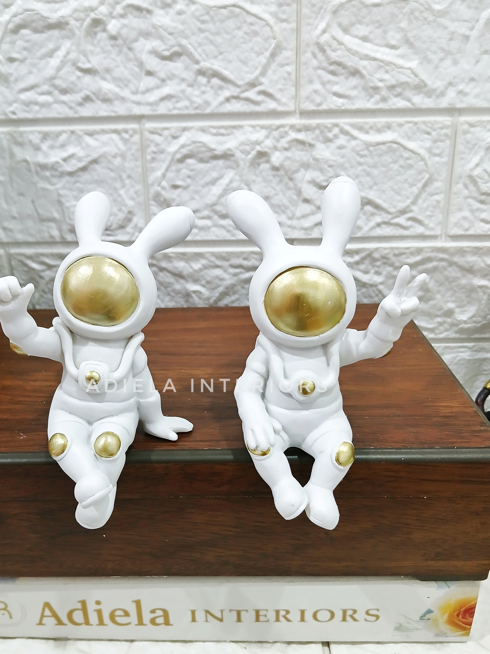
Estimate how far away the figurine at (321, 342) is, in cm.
23.1
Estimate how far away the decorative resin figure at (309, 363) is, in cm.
23.1
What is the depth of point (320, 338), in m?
0.202
